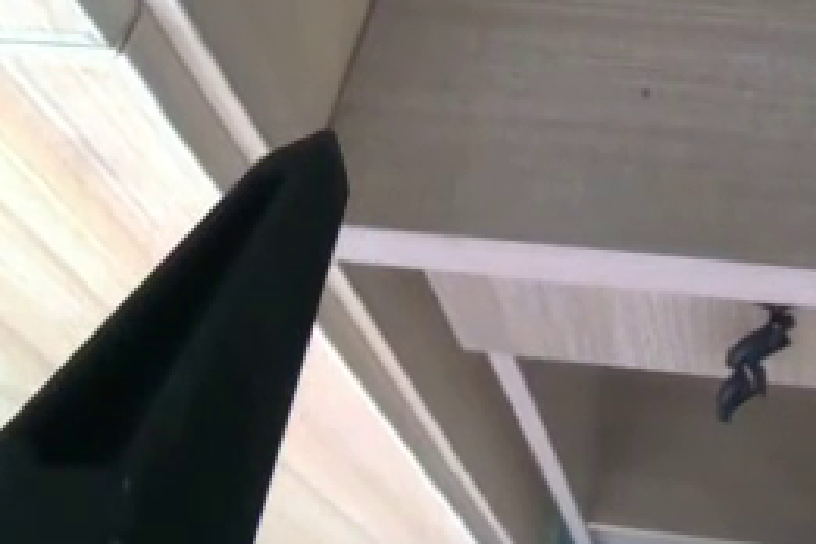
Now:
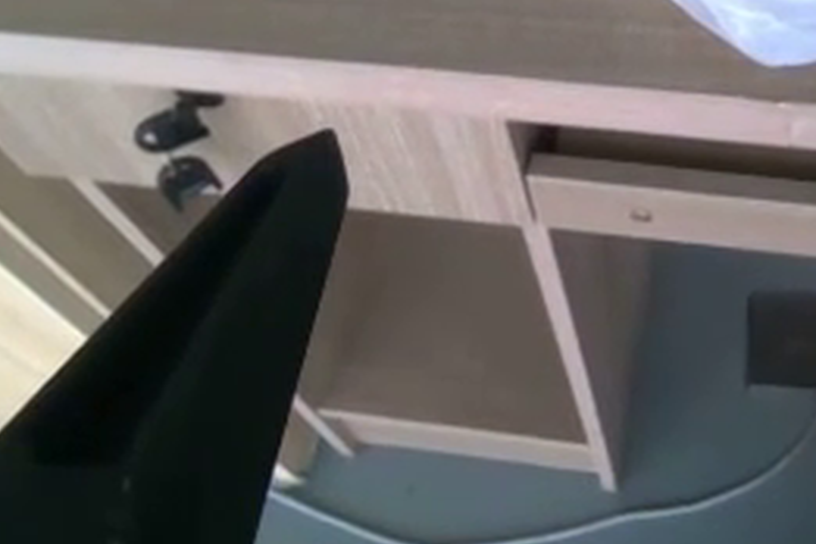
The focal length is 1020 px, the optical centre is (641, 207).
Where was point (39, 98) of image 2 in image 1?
[559, 293]
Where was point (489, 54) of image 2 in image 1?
out of view
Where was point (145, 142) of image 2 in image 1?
[732, 358]
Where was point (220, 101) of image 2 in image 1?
[799, 313]
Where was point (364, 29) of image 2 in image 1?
out of view
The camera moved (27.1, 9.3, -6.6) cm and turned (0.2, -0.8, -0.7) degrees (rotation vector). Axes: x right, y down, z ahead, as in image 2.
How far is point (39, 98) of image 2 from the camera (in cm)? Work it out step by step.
Match in image 1: (559, 293)
Lens distortion: too large to triangulate
Depth by eye ≈ 50.2 cm
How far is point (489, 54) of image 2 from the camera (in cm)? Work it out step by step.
Match in image 1: out of view, so can't triangulate
Depth by eye ≈ 41.6 cm
